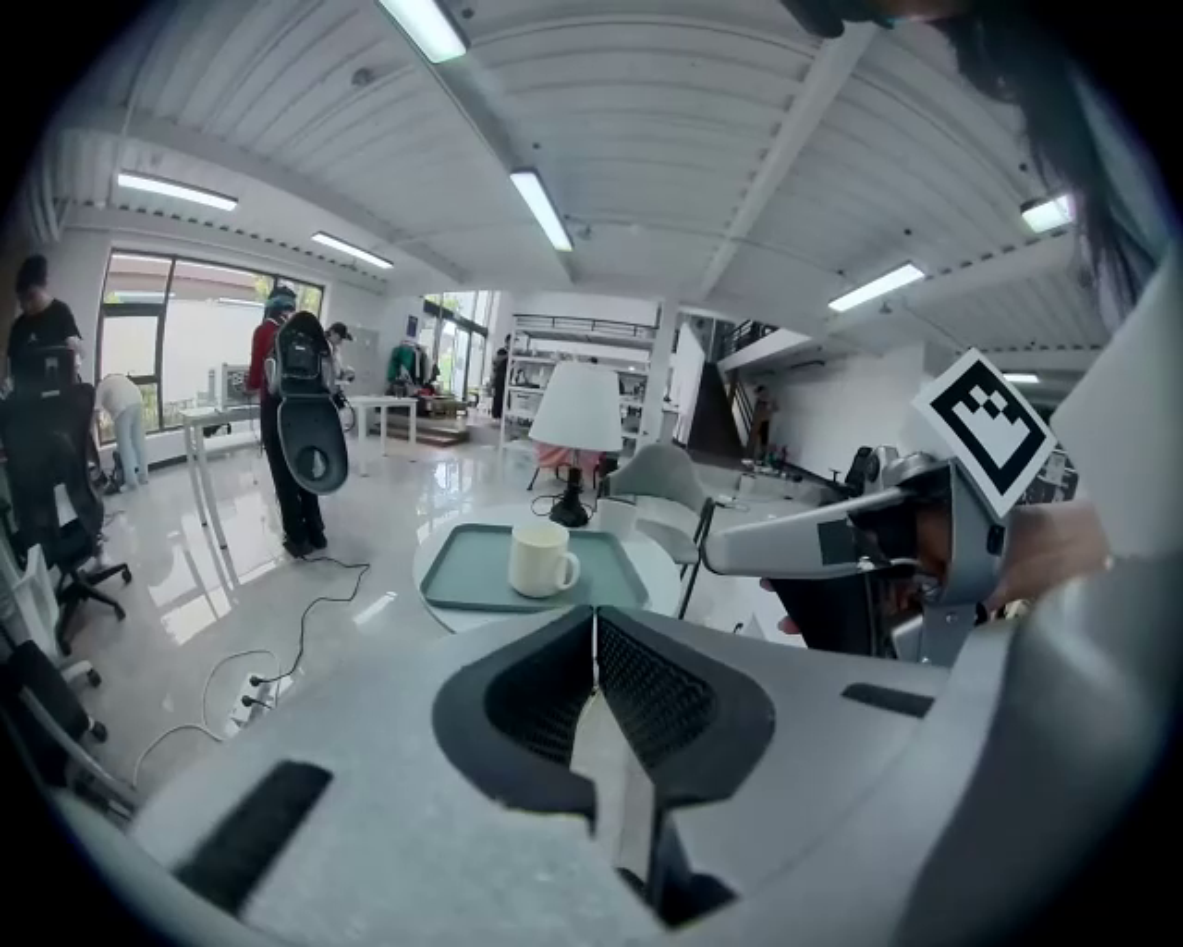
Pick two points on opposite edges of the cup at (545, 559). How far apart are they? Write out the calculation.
Real span ~ 9.3 cm
Endpoints: (511, 559), (577, 559)
Span in the image = 577 - 511 = 66 px
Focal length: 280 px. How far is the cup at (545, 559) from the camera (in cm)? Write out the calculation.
Distance = focal length * real span / span in the image = 280 * 9.3 / 66 = 39.5 cm
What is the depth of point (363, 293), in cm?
328.9
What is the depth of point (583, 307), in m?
5.10
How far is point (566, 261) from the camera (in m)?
3.11
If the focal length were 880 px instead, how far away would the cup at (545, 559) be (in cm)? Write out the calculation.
Distance = focal length * real span / span in the image = 880 * 9.3 / 66 = 124.0 cm
